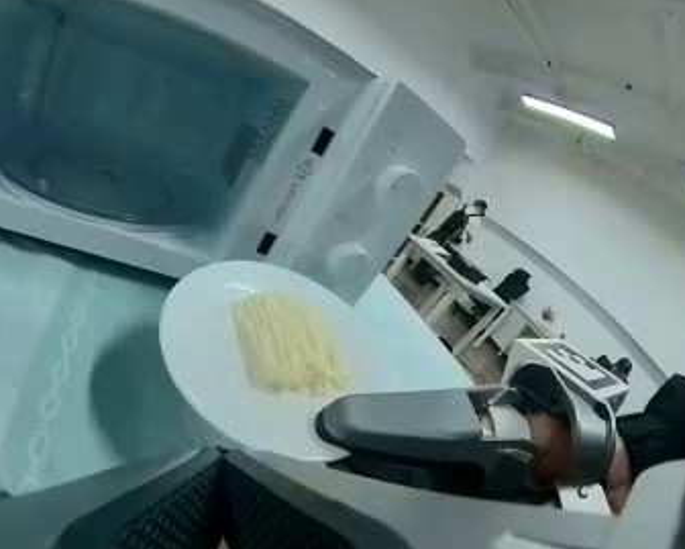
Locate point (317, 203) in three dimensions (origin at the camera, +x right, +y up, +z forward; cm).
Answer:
(-1.9, 5.8, 25.3)

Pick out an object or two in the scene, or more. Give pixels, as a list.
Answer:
- plate (225, 378)

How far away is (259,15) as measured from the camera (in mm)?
174

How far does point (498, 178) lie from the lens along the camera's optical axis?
208.71 inches

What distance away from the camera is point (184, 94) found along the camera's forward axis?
0.360 m

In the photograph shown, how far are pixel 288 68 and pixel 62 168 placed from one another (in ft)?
0.836

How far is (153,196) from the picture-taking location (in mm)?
303

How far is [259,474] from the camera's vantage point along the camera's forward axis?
0.080m

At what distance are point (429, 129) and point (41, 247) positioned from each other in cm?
34.2

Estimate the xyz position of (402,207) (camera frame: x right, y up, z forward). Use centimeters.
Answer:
(4.9, 5.3, 25.7)

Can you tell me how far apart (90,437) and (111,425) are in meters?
0.015

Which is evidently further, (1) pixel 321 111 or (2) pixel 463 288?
(2) pixel 463 288

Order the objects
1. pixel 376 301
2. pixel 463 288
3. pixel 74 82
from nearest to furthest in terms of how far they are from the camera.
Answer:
pixel 74 82 < pixel 376 301 < pixel 463 288

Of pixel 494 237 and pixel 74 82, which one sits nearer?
pixel 74 82

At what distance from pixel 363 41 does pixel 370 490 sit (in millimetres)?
4548

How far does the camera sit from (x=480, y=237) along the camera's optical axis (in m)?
5.478

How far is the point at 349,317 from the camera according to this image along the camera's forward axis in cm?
24.1

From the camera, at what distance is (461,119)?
485.1cm
